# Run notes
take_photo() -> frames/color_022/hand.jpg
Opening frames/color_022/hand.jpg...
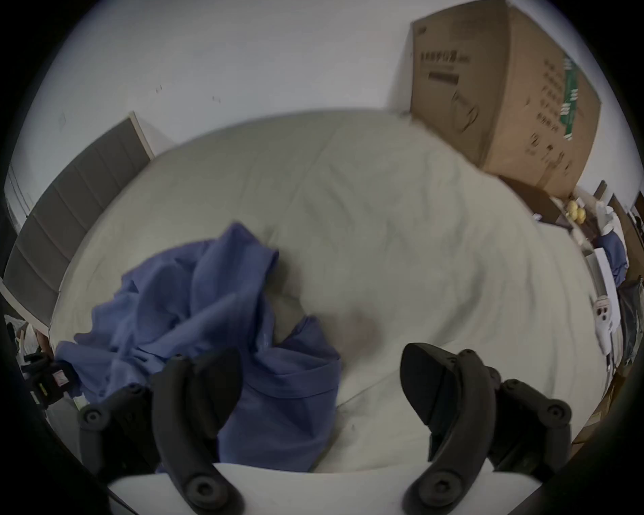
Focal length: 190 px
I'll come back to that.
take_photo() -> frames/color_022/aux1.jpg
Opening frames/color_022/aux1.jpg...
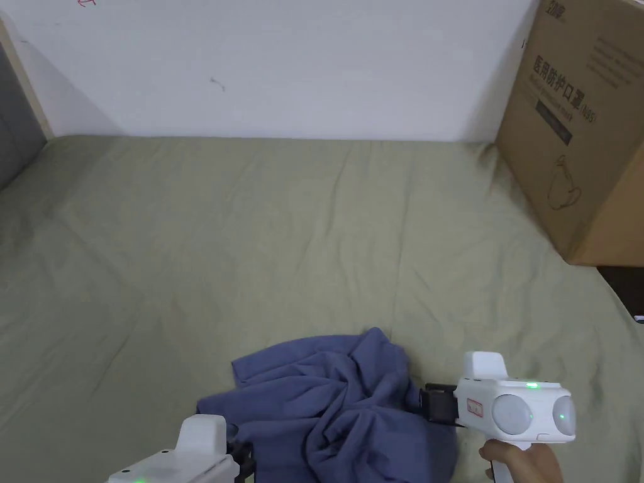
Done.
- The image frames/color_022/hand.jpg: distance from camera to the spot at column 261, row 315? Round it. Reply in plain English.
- I'd say 6 inches.
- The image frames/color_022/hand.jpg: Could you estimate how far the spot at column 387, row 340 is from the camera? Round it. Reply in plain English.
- 6 inches.
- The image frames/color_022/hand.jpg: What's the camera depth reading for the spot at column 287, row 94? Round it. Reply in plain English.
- About 26 inches from the camera.
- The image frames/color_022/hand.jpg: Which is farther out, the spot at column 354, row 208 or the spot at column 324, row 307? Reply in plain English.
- The spot at column 354, row 208, by depth.
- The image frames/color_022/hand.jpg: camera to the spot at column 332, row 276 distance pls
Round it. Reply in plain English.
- 7 inches from the camera.
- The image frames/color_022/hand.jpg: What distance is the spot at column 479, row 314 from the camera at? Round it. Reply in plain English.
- About 6 inches from the camera.
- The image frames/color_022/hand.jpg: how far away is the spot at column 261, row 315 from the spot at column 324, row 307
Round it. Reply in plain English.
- Approximately 2 inches.
